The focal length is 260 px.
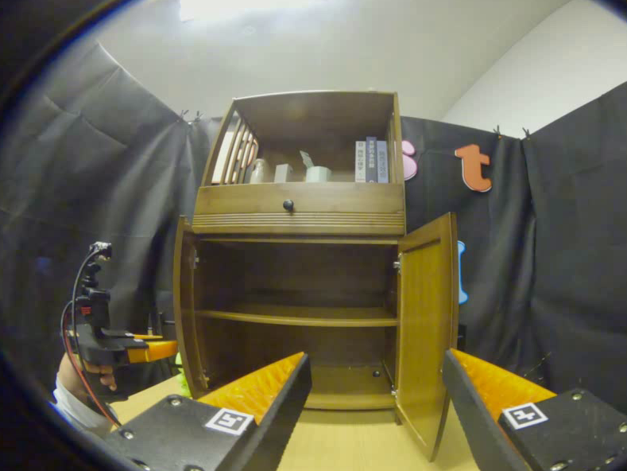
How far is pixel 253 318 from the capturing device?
1.895ft

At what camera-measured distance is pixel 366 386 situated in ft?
2.162

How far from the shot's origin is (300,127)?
96.7 centimetres

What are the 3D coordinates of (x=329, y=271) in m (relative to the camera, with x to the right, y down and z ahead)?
(0.054, 0.144, 0.891)

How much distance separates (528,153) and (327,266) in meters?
1.261

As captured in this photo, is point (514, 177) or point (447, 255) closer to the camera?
point (447, 255)

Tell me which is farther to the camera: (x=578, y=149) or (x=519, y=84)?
(x=519, y=84)

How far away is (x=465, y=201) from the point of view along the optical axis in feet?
3.157

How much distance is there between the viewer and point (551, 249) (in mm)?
738

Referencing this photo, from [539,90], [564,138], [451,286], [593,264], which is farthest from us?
[539,90]

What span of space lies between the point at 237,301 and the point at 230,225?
13.45 inches

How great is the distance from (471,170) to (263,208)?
0.963m

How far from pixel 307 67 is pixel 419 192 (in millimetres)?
1785

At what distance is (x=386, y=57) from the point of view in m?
1.691

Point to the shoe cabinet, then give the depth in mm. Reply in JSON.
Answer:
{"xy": [296, 212], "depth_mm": 613}

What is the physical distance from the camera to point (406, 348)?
1.607 feet

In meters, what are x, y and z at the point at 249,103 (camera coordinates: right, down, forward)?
(-0.265, -0.548, 0.813)

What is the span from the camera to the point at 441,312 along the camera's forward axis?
0.319m
